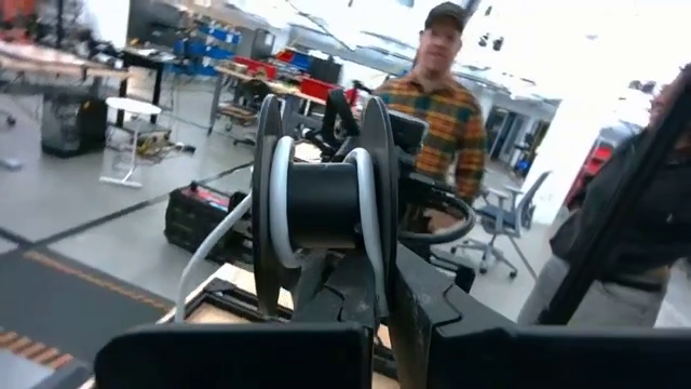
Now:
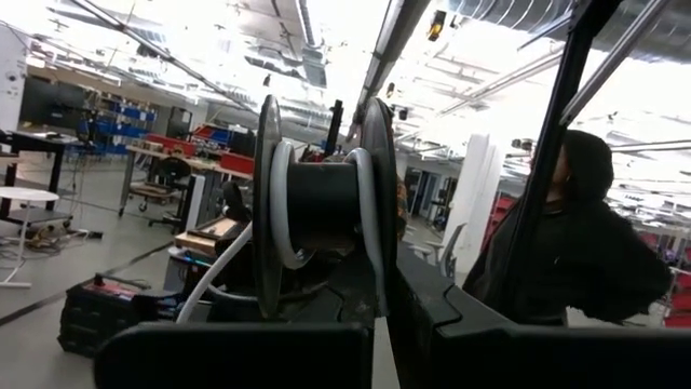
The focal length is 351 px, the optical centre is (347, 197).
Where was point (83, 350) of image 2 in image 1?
[183, 245]
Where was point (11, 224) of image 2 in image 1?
[125, 133]
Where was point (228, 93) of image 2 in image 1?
[311, 16]
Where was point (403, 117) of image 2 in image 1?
[497, 48]
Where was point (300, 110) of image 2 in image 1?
[382, 38]
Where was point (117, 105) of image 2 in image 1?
[206, 26]
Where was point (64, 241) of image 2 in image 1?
[164, 151]
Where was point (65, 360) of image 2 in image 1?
[169, 250]
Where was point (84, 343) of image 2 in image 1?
[183, 238]
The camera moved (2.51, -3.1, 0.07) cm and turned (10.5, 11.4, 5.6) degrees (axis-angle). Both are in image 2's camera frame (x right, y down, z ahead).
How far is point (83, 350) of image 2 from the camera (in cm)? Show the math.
In image 1: (183, 245)
Lens distortion: small
Corrected for the turn = (183, 245) rotated by (-10.5, -11.4, -5.6) degrees = (86, 347)
Disparity in x = 86 - 83 = 3 px, too small to triangulate
Depth by eye ≈ 212.1 cm
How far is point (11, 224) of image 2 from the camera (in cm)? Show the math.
In image 1: (125, 133)
Lens distortion: small
Corrected for the turn = (125, 133) rotated by (-10.5, -11.4, -5.6) degrees = (12, 222)
Disparity in y = 222 - 224 = -2 px, too small to triangulate
Depth by eye ≈ 356.1 cm
